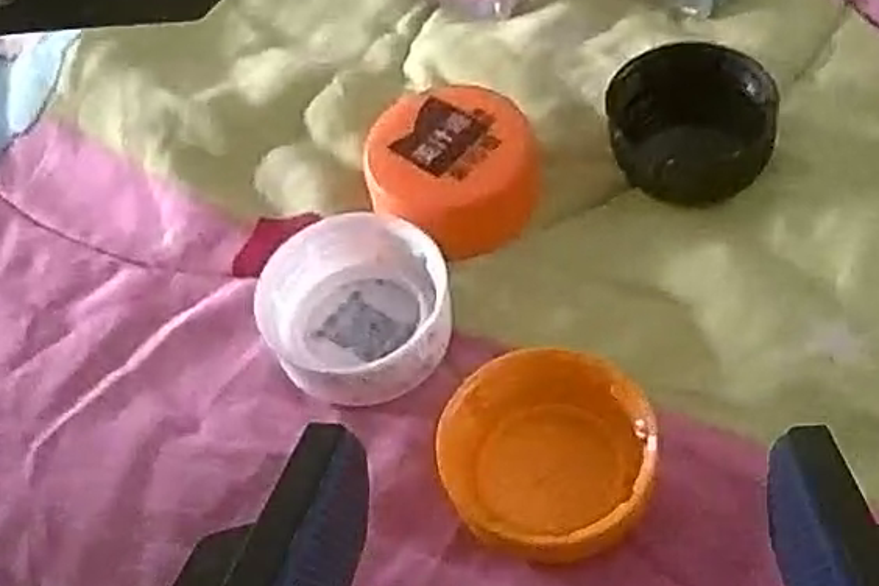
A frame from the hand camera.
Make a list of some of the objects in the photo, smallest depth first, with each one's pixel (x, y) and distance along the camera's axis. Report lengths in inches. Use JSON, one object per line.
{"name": "orange bottle cap", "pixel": [546, 455], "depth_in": 5.4}
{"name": "white bottle cap", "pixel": [354, 309], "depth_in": 5.9}
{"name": "orange bottle cap", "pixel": [460, 164], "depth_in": 6.3}

